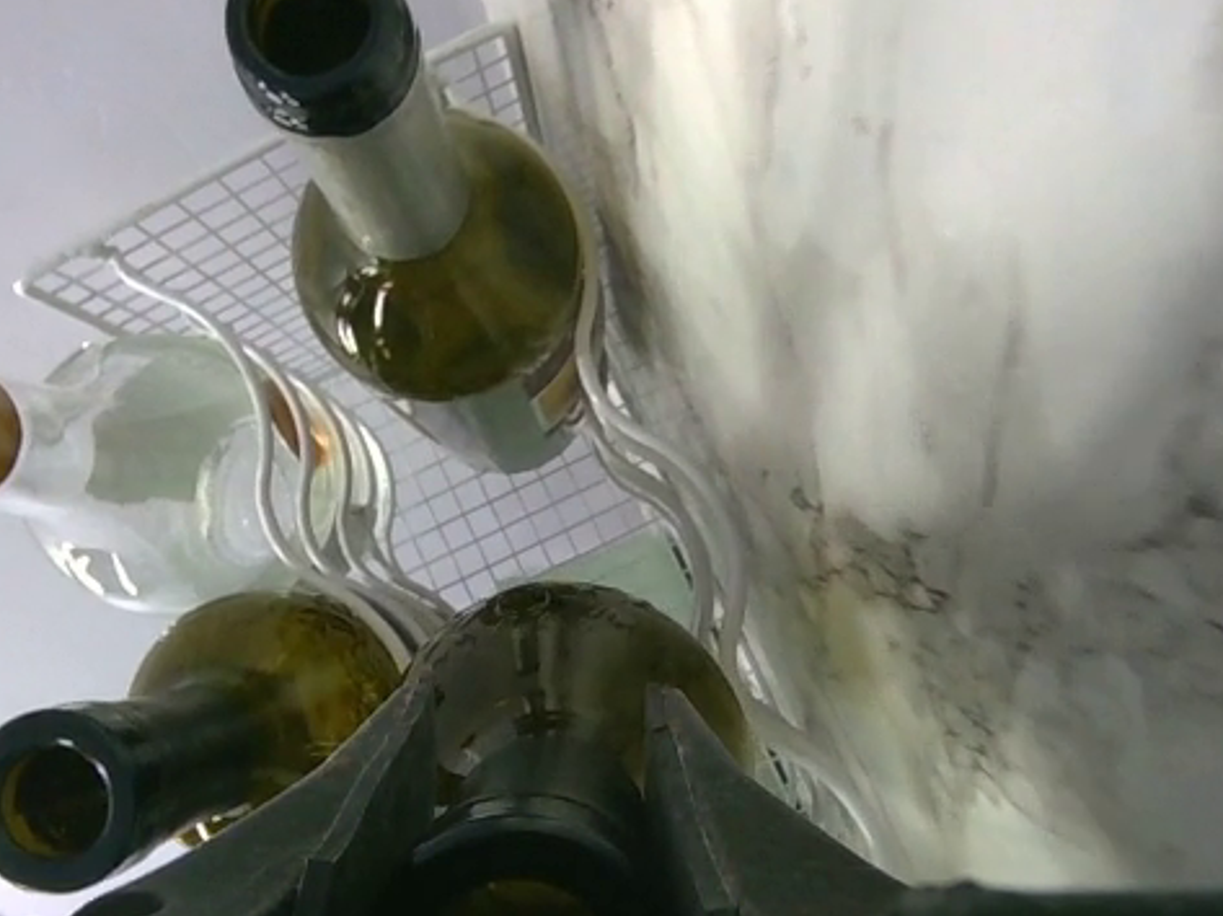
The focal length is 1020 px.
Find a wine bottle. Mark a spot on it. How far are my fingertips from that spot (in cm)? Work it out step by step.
Where the fingertips would meet: at (547, 710), depth ≈ 14.9 cm
Wine bottle: at (438, 270), depth ≈ 22.7 cm
Ahead = object depth − fingertip depth = 22.7 − 14.9 = 7.8 cm
Right of the fingertips ≈ -2.8 cm
Down from the fingertips ≈ -8.8 cm
Total distance = √(ahead² + right² + down²) = √(7.8² + (-2.8)² + (-8.8)²) = 12.1 cm
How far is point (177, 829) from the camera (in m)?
0.181
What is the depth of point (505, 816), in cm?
9.9
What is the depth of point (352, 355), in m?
0.255
